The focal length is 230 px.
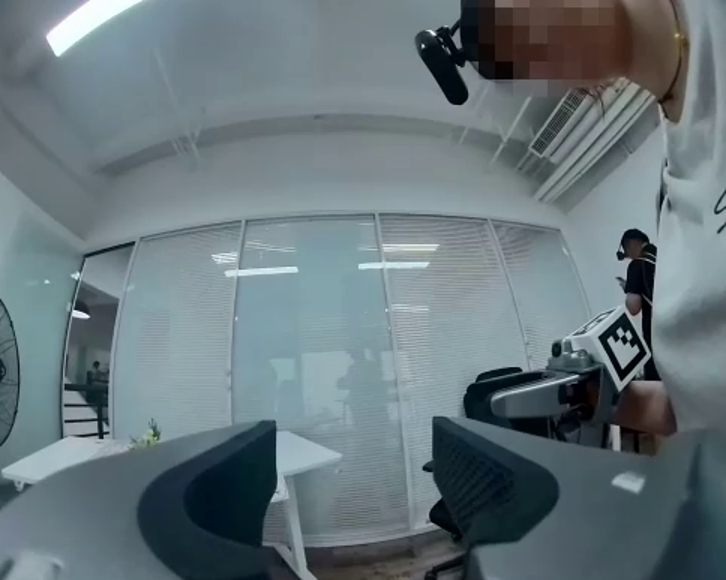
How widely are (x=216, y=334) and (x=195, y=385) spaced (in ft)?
1.270

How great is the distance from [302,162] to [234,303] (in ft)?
4.873

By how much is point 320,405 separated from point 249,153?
2.465 meters

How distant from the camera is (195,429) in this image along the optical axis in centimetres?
114.1

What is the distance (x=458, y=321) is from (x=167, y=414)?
2.241 metres

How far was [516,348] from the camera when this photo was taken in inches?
62.36

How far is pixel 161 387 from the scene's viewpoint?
1.212 m

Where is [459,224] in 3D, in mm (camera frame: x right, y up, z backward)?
(889, 621, -1980)

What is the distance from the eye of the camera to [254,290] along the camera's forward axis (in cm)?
154.1

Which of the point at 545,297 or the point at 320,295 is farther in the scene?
the point at 545,297

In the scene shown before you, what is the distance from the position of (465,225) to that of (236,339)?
2.125m

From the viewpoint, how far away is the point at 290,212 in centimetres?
180.0

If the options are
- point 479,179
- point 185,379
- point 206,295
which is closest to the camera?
point 185,379

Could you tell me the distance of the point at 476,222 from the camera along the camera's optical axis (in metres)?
2.017

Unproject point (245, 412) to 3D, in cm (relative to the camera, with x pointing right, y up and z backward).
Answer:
(-75.8, -77.6, -122.3)

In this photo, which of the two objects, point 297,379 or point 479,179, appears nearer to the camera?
point 297,379

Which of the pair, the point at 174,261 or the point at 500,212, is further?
the point at 500,212

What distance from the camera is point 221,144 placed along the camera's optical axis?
2095 millimetres

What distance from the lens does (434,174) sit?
216.0 centimetres

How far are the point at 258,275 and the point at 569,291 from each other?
9.623 ft

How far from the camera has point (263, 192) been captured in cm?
187.3

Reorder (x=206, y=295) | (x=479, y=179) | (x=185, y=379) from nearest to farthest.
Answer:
(x=185, y=379), (x=206, y=295), (x=479, y=179)

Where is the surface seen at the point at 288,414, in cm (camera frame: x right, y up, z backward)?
(-46.9, -77.7, -125.5)
